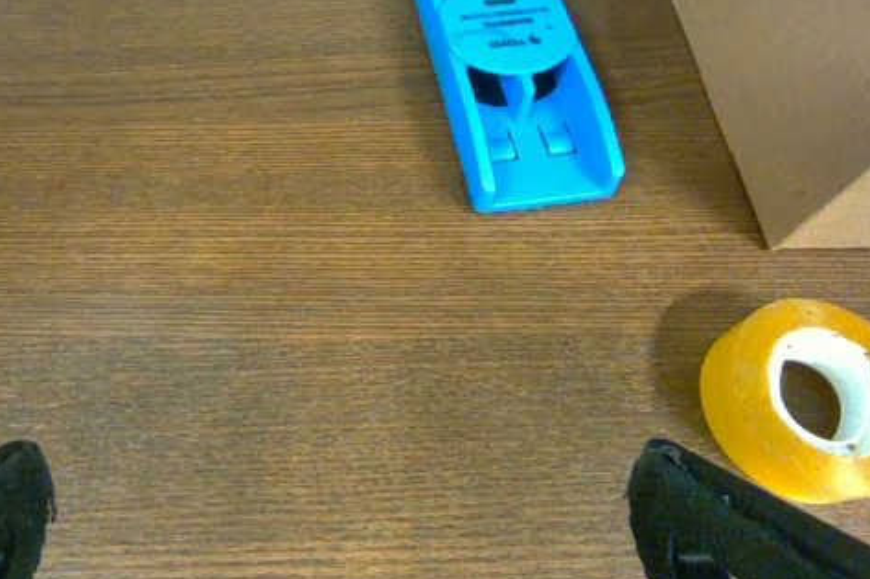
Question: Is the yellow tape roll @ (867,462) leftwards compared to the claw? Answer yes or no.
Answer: No

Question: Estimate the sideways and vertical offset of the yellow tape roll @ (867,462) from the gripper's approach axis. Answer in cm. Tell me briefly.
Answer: The gripper should go 14.1 centimeters right and 4.7 centimeters down.

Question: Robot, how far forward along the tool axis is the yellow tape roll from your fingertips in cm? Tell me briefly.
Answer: Approximately 4.8 centimeters.

